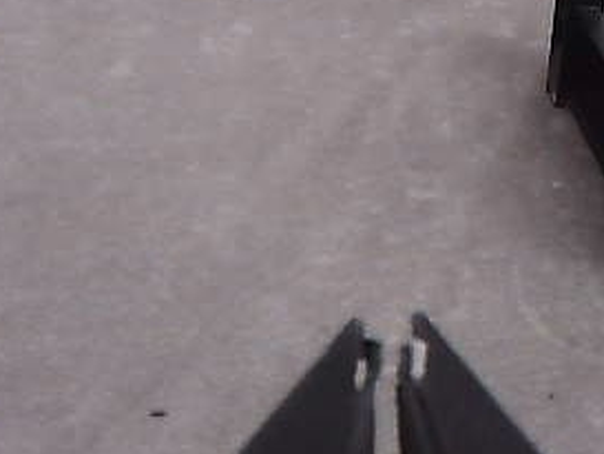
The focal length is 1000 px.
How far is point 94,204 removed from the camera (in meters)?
0.336

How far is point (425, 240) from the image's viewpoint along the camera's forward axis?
0.311m

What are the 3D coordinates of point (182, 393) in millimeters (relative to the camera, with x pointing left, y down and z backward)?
(31, 42, -272)

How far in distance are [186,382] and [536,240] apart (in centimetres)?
11.3

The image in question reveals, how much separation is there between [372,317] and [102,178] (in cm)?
11.3

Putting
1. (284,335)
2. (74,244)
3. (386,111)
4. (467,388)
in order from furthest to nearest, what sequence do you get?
(386,111), (74,244), (284,335), (467,388)

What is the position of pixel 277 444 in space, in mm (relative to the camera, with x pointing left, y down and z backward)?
(2, 20, -96)

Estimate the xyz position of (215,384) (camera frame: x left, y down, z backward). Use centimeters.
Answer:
(2.2, 4.1, -27.4)

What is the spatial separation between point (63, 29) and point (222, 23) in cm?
6.7

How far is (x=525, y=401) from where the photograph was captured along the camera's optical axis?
0.261 metres

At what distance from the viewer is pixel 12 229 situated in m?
0.329

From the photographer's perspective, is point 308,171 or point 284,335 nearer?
point 284,335

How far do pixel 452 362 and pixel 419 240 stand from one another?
0.202 metres

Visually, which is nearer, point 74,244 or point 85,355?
point 85,355

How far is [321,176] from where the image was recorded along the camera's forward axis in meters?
0.340

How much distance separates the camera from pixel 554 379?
10.45 inches

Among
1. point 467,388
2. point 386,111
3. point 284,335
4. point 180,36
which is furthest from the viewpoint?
point 180,36

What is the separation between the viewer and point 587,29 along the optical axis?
0.331 meters

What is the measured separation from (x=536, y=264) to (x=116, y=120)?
6.48 inches

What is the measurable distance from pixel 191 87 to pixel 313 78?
4.7 centimetres

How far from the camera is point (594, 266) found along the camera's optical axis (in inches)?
11.69

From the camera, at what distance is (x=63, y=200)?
1.112ft

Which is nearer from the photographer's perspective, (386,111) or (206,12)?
(386,111)
